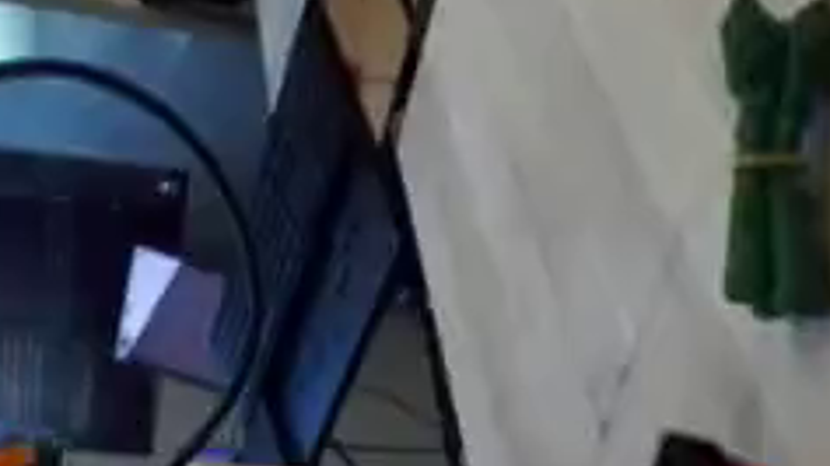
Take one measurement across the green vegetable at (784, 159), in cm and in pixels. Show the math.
Physical size ~ 9.2 cm
Edge pixels: (784, 19), (784, 320)
Apparent size = 320 - 19 = 301 px
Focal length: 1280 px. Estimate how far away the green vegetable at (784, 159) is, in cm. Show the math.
Distance from the camera = focal length * physical size / apparent size = 1280 * 9.2 / 301 = 39.1 cm
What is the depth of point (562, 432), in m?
0.573
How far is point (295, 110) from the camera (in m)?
1.158
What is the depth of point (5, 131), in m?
3.365
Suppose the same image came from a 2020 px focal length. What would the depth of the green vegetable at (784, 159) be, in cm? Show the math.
Distance from the camera = focal length * physical size / apparent size = 2020 * 9.2 / 301 = 61.7 cm
